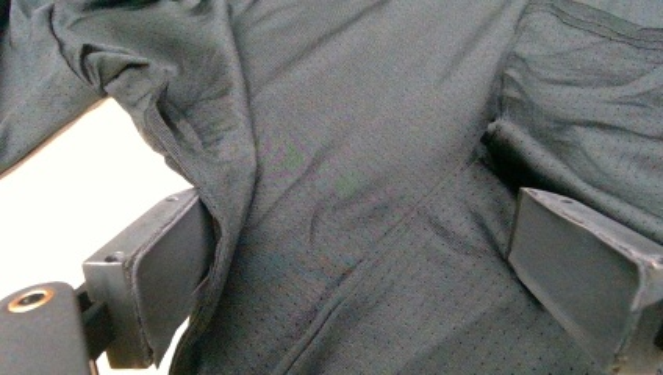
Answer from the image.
Operator: How far is the spot at [355, 242] from where the picture was taken in inches? Format: JSON
Robot: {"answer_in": 3.9}
Operator: The spot at [288, 347] nearer to the lens than the spot at [315, 61]? Format: JSON
Robot: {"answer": true}
Operator: What is the direct line distance between the spot at [335, 157] and the spot at [510, 180] in inches? Format: JSON
Robot: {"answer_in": 2.2}
Operator: Looking at this photo, what's the depth of the spot at [512, 32] in inches? Format: JSON
Robot: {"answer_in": 5.8}
Operator: Give the 3D distance separating the spot at [563, 116] and the spot at [355, 242]. (in inches) Format: JSON
Robot: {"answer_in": 3.5}
Operator: What's the straight distance from the spot at [315, 61] over to the spot at [512, 32] in inches? Format: JSON
Robot: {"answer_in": 3.5}
Operator: Is the separation between the spot at [563, 116] and the camera under 2 inches? Format: JSON
Robot: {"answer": false}
